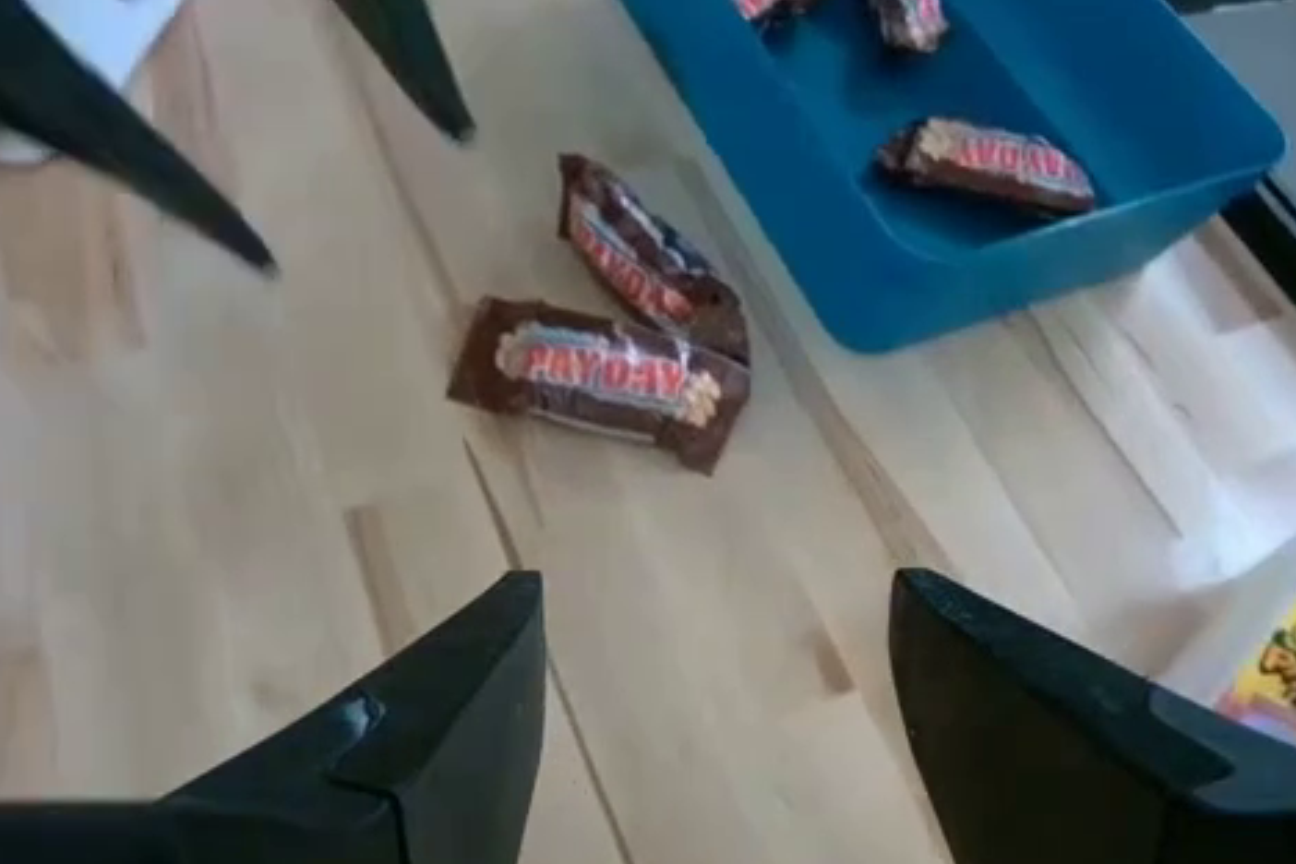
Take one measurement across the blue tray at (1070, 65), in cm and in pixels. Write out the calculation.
Real size ≈ 21.0 cm
Edges: (724, 162), (1275, 162)
Size in pixels = 1275 − 724 = 551 px
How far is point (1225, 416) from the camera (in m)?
0.360
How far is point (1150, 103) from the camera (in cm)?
38.6
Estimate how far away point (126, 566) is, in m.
0.268
